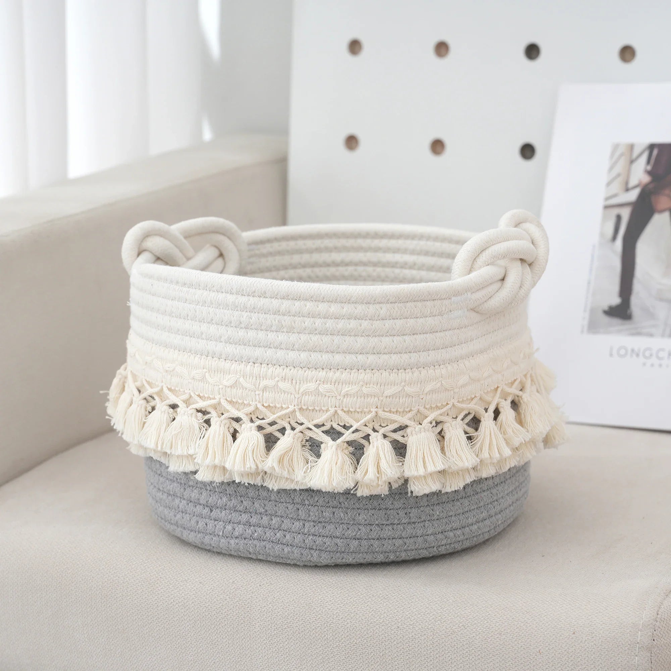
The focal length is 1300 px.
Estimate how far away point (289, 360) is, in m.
0.86
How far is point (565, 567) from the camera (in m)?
0.90
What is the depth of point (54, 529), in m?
0.95
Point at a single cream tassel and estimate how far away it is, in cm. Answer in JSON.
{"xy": [214, 451], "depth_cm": 86.6}
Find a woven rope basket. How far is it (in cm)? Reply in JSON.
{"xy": [335, 384], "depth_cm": 85.8}
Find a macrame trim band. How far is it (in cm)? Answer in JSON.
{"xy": [339, 437], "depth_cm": 86.1}
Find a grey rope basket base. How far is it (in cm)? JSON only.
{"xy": [332, 518], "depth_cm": 87.8}
